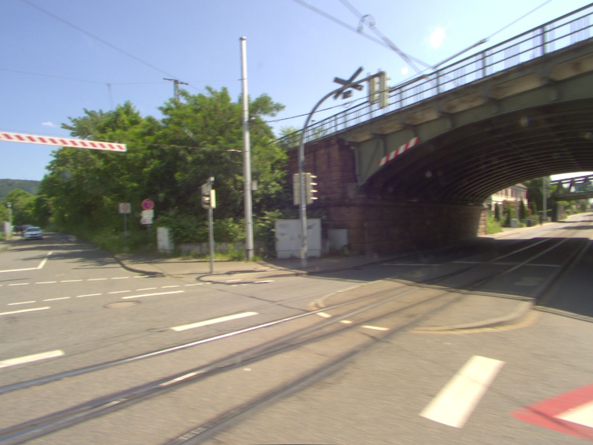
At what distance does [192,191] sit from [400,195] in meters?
12.2

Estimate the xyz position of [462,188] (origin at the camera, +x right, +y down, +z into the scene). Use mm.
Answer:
(12811, -2545, 28294)

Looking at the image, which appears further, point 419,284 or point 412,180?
point 412,180

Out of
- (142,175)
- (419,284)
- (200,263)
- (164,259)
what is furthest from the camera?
(142,175)

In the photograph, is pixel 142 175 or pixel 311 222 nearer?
pixel 311 222

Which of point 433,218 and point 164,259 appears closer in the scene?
point 164,259

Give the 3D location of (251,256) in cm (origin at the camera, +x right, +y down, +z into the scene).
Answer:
(-199, 142, 1597)

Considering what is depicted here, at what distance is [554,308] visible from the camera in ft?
21.0

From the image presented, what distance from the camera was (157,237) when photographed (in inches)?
723

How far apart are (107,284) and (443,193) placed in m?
22.7

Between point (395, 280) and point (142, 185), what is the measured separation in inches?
613

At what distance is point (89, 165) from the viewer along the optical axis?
3483 cm

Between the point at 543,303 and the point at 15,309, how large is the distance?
1060 centimetres

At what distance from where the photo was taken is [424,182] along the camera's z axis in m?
22.2

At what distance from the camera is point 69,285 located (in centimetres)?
1075

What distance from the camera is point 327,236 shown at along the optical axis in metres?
19.2

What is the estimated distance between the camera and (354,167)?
18696 millimetres

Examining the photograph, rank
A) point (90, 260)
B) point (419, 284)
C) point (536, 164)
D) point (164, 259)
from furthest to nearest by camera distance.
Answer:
point (536, 164) → point (90, 260) → point (164, 259) → point (419, 284)

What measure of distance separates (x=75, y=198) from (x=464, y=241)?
122 feet

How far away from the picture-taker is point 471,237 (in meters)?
32.1

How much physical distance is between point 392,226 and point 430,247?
3430mm

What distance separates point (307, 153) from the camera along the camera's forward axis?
803 inches

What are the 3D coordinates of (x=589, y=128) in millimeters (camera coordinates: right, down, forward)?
(11015, -3387, 13883)
